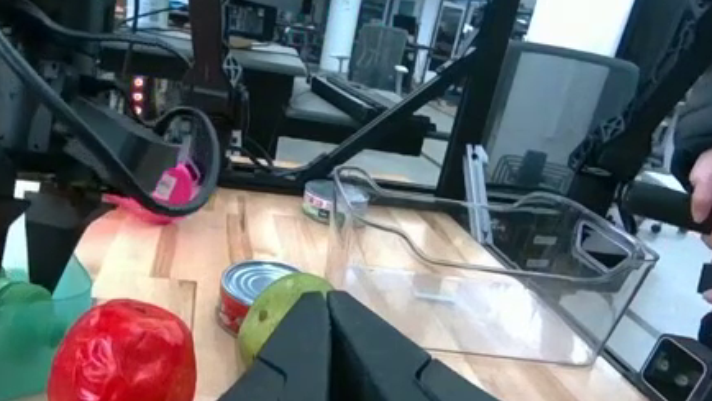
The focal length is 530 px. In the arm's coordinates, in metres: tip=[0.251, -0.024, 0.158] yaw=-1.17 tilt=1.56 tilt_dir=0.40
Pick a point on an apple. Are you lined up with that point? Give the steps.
Apple: at (123, 362)
Going straight down, the gripper lands: below the image
Offset right in the image: about -0.072 m
Offset up in the image: about 0.126 m
Image right, in the arm's axes = (cos(yaw), sin(yaw)) = (cos(-1.17), sin(-1.17)) = (0.390, -0.921)
Image up, in the arm's axes = (-sin(yaw), cos(yaw)) = (0.921, 0.390)
Move = offset right * image right + offset up * image up = -0.072 * (0.390, -0.921) + 0.126 * (0.921, 0.390) = (0.088, 0.115) m
Target = tip + move = (0.251, -0.024) + (0.088, 0.115) = (0.339, 0.091) m
Distance to move = sqrt(0.088^2 + 0.115^2) = 0.145 m
Lined up (within 0.02 m)? 0.145 >= 0.02, so no
